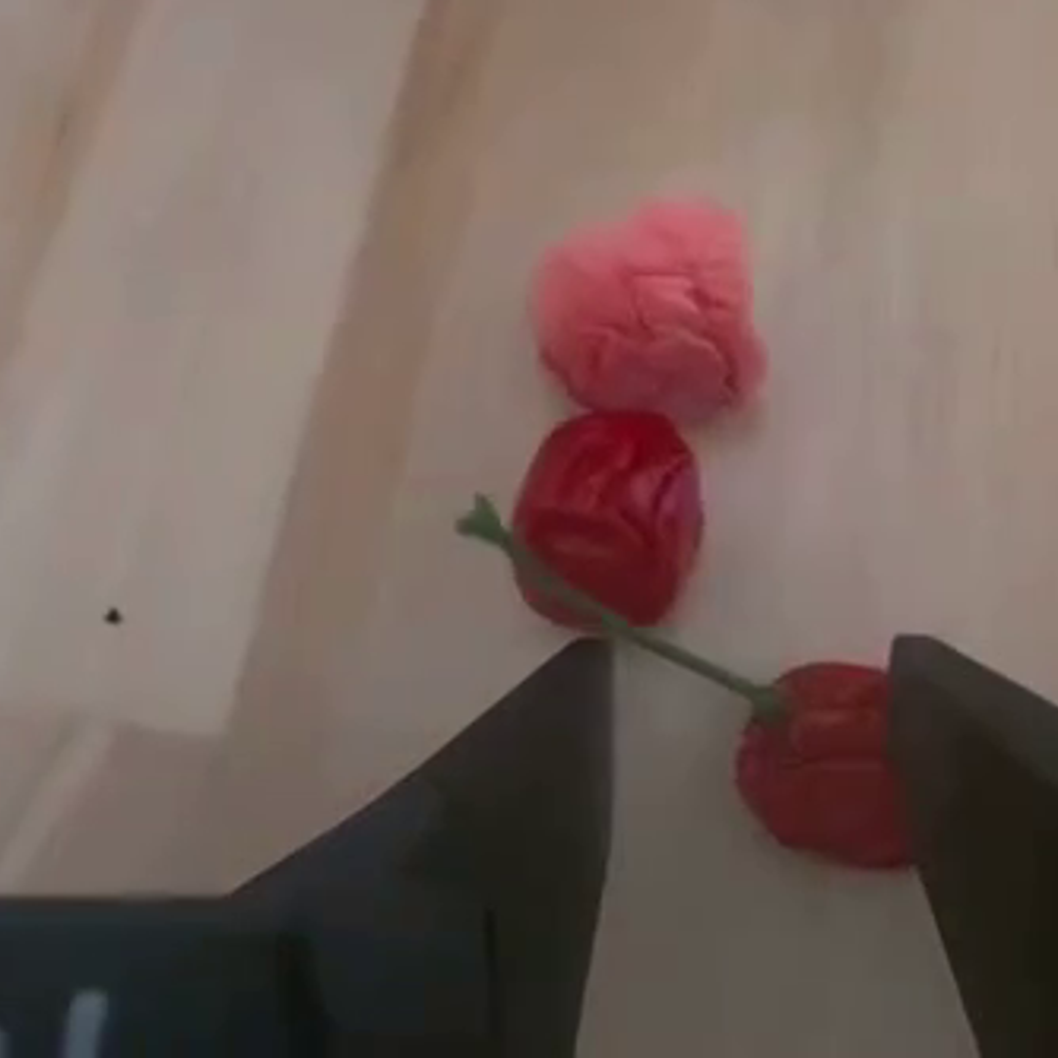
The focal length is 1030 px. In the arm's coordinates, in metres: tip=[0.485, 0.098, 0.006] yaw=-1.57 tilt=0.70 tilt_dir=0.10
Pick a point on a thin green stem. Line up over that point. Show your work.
Thin green stem: at (476, 524)
Where the gripper would land: (766, 683)
Gap right in the picture: about -0.037 m
Gap up in the picture: about 0.021 m
Picture right, in the arm's axes = (cos(yaw), sin(yaw)) = (cos(-1.57), sin(-1.57)) = (0.001, -1.000)
Picture up, in the arm's axes = (-sin(yaw), cos(yaw)) = (1.000, 0.001)
Move = gap right * picture right + gap up * picture up = -0.037 * (0.001, -1.000) + 0.021 * (1.000, 0.001) = (0.021, 0.037) m
New position = tip + move = (0.485, 0.098) + (0.021, 0.037) = (0.506, 0.135) m
Length of the move = sqrt(0.021^2 + 0.037^2) = 0.043 m
Lined up already (within 0.02 m)? 0.043 >= 0.02, so no
